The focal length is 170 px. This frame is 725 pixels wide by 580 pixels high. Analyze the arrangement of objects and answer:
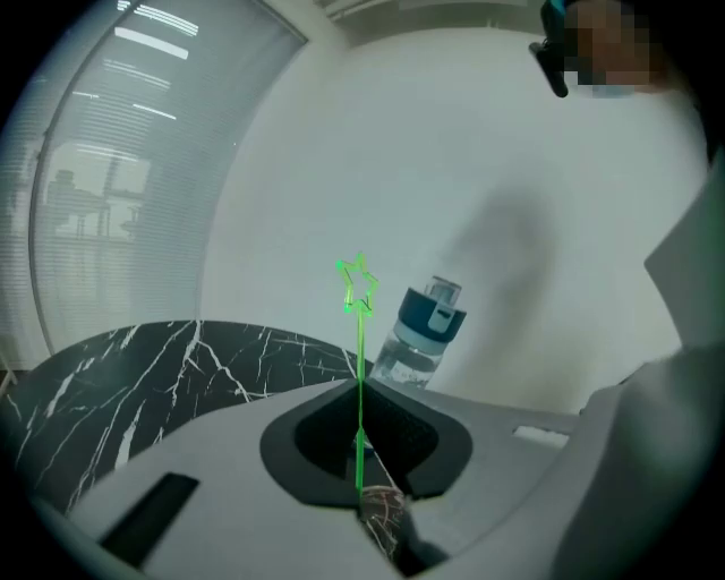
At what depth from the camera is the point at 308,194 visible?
59.9 centimetres

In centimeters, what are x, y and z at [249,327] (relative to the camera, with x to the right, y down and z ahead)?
(-28.2, 9.4, 38.4)

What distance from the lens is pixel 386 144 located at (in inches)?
19.37

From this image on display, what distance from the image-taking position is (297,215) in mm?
618

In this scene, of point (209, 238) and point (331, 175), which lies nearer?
point (331, 175)

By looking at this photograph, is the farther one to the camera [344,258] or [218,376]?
[344,258]

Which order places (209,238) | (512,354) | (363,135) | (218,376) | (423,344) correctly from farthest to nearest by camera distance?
(209,238)
(363,135)
(512,354)
(218,376)
(423,344)

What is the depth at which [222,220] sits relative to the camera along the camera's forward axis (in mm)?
787

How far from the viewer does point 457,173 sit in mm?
408

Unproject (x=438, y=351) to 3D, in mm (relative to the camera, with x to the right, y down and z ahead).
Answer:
(82, 64, 166)

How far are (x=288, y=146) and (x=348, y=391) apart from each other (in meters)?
0.985

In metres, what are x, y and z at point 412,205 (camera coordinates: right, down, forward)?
(0.152, -0.254, 0.466)

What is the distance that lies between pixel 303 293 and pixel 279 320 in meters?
0.172

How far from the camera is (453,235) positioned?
42.6 cm

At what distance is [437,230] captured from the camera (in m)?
0.442

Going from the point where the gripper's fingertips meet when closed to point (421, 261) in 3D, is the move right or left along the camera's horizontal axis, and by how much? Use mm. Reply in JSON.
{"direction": "right", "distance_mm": 162}

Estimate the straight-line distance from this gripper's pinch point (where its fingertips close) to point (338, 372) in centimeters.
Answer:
29.5

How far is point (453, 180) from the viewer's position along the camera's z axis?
0.414 m

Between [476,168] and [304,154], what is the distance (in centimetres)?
66.5

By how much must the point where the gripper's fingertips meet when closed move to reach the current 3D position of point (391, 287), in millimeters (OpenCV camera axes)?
(80, -65, 388)

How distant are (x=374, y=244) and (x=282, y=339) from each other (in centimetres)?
37.5

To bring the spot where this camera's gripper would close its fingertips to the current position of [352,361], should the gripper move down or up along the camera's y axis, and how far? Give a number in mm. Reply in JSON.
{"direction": "down", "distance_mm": 130}

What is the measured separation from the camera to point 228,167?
2.276 ft

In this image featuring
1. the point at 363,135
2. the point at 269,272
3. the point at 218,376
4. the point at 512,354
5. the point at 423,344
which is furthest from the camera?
the point at 269,272

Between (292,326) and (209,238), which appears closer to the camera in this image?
(292,326)

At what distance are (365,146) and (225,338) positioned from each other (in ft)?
2.398

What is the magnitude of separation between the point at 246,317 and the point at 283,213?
0.526 metres
